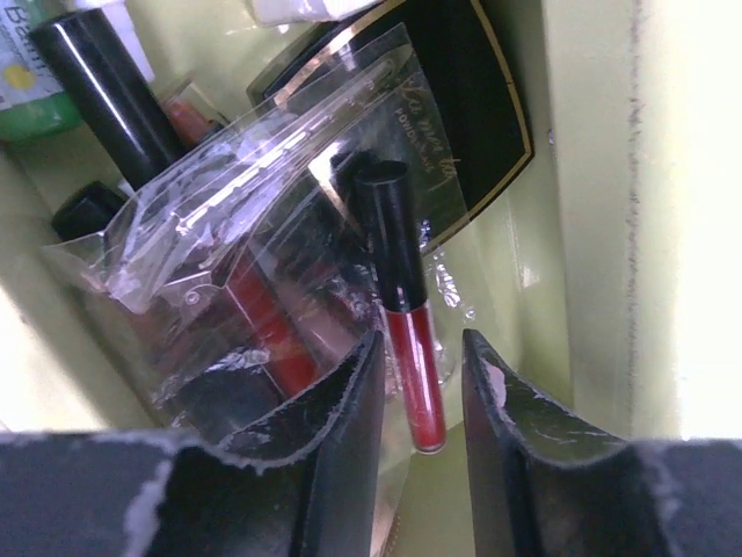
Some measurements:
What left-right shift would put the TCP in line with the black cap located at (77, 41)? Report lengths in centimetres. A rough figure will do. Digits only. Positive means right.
-6

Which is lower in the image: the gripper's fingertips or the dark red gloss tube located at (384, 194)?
the gripper's fingertips

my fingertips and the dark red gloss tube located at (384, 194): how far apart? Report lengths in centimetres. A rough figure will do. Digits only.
5

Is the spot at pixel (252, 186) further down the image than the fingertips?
no

